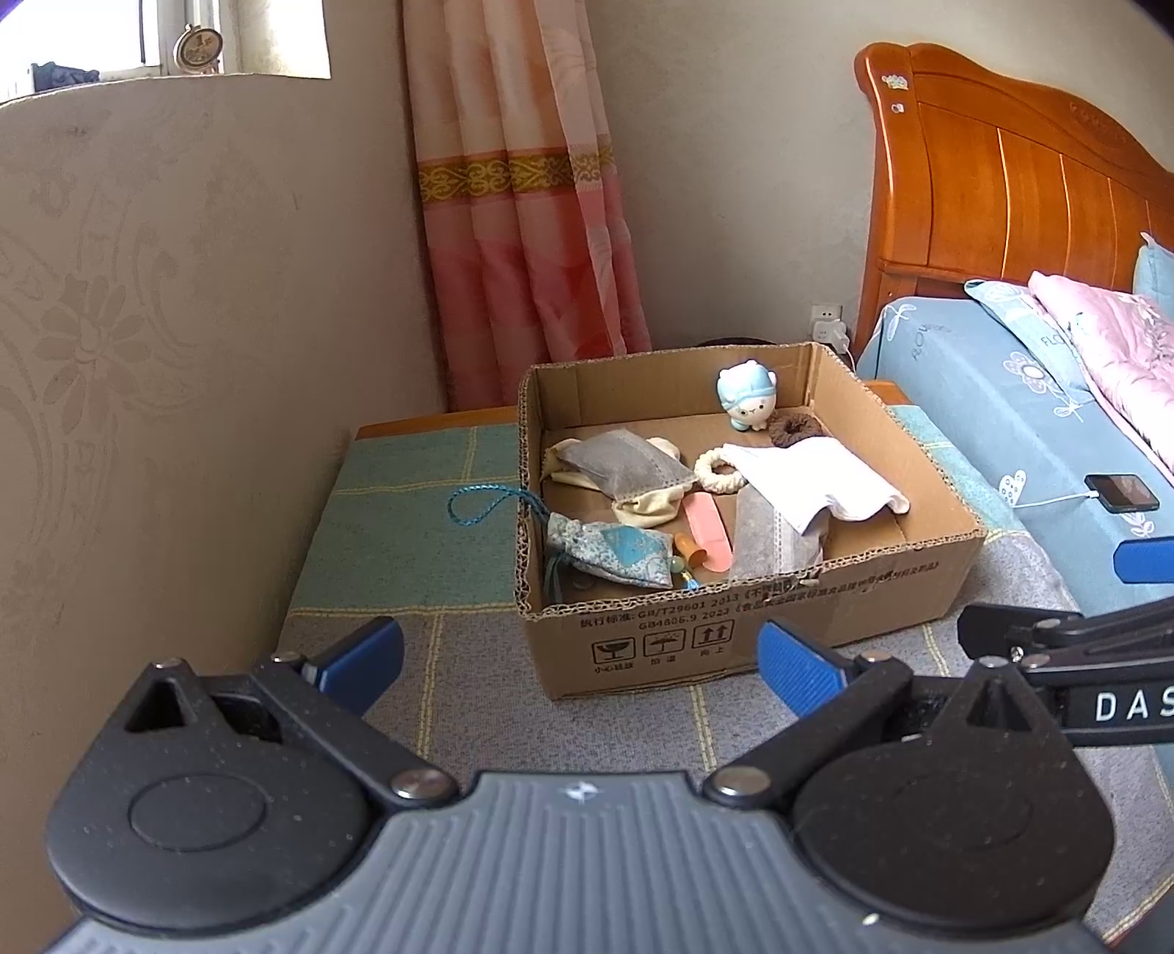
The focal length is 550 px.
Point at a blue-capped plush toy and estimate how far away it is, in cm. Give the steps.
Pixel: (743, 385)
Opposite edges: (746, 361), (746, 430)
Apparent size = 430 - 361 = 69 px
Physical size ≈ 5.5 cm
Distance from the camera = focal length · physical size / apparent size = 550 · 5.5 / 69 = 43.8 cm
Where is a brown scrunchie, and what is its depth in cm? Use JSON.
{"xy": [789, 428], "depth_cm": 41.8}
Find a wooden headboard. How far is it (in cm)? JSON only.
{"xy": [996, 177], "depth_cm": 83.9}
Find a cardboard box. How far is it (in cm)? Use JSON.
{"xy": [890, 571], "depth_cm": 24.1}
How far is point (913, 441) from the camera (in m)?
0.30
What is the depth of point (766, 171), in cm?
103.4
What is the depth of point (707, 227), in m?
1.12
